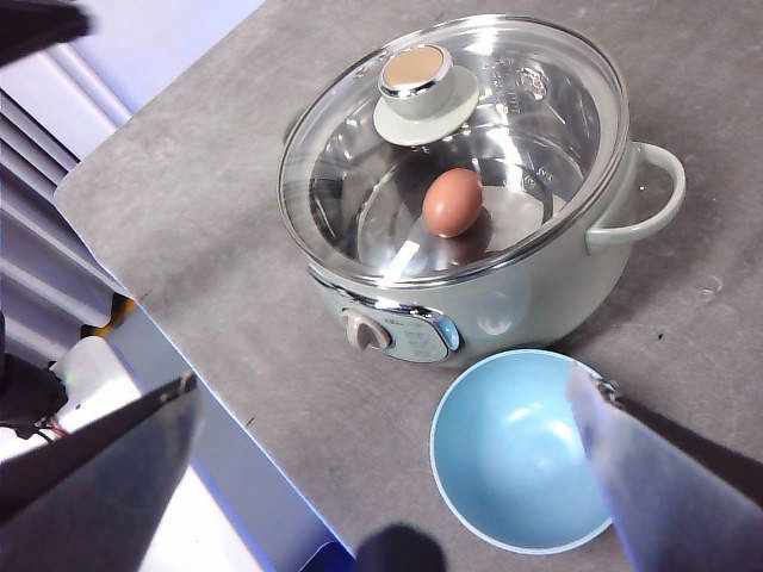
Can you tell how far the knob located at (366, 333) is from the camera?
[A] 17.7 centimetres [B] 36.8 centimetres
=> B
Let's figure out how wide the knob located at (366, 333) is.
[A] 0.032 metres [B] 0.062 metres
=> A
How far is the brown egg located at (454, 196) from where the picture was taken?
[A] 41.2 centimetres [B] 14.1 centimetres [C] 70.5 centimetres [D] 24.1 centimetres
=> A
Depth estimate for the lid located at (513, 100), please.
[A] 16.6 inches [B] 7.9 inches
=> A
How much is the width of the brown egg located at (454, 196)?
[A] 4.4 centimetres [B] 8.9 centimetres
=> A
